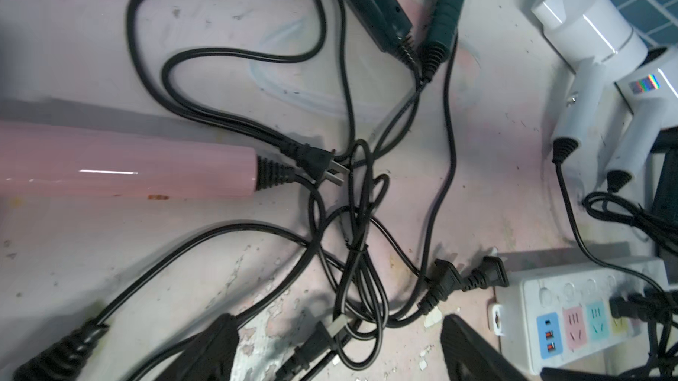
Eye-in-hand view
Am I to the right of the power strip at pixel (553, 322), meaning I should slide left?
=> no
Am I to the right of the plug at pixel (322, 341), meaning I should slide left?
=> yes
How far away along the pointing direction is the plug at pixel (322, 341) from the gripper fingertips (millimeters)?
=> 38 millimeters
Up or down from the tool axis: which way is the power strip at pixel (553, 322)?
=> down
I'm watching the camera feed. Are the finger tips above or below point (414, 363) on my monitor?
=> above
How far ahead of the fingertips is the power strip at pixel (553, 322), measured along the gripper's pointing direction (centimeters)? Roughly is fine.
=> 9 centimeters
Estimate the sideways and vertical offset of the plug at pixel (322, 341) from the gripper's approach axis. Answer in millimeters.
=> left by 12 millimeters, down by 78 millimeters
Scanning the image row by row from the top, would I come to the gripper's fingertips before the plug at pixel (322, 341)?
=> yes
